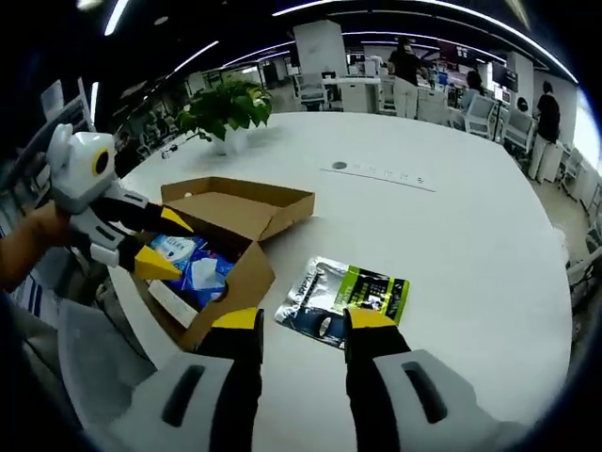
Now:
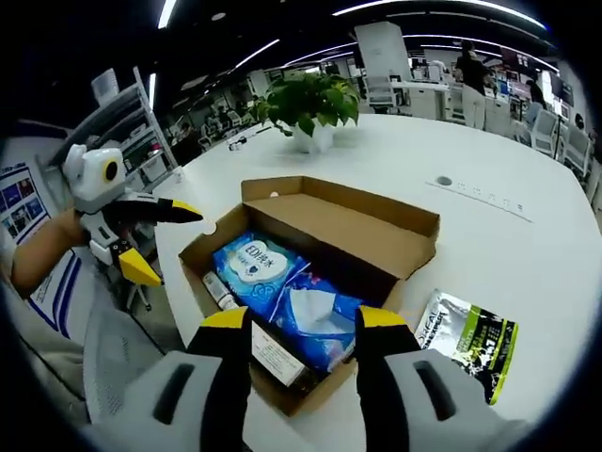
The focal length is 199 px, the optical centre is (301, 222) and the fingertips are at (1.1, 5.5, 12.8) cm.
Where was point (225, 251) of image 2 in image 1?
[153, 245]
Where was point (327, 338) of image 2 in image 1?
[212, 291]
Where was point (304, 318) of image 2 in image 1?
[198, 279]
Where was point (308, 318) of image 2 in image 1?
[200, 279]
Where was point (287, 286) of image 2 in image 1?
[191, 261]
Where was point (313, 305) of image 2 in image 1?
[204, 269]
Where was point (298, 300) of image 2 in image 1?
[195, 268]
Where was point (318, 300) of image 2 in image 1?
[206, 265]
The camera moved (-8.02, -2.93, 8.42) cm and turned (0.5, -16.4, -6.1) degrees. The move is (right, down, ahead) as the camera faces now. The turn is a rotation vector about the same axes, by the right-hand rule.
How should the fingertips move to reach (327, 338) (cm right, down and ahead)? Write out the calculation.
In image 1: (212, 291)
Lens distortion: too large to triangulate
Estimated depth ≈ 16.6 cm
Right of the camera ≈ 2.5 cm
Down from the camera ≈ 11.1 cm
Offset = (right, down, depth) - fingertips = (2.5, 11.1, 16.6) - (1.1, 5.5, 12.8) = (1.4, 5.6, 3.8) cm
Would closing now pinch that exact spot? no
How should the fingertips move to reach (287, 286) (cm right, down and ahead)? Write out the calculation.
In image 1: (191, 261)
Lens distortion: large, but it has little effect on this depth
With the camera's turn undone = (191, 261) rotated by (-0.5, 16.4, 6.1) degrees = (253, 251)
Parallax in y = 251 - 286 = -35 px
Pixels from centre = 251 - 222 = 29 px
Depth = (focal length * move down - pixels from centre * move ahead) / parallax = (199 * (-2.93) - 29 * 8.42) / (-35) = (-583.07 - 244.18) / (-35) = -827.25 / (-35) = 23.6 cm
Right of the camera ≈ -1.8 cm
Down from the camera ≈ 7.9 cm
Offset = (right, down, depth) - fingertips = (-1.8, 7.9, 23.6) - (1.1, 5.5, 12.8) = (-2.9, 2.4, 10.8) cm
Would closing now pinch that exact spot? no
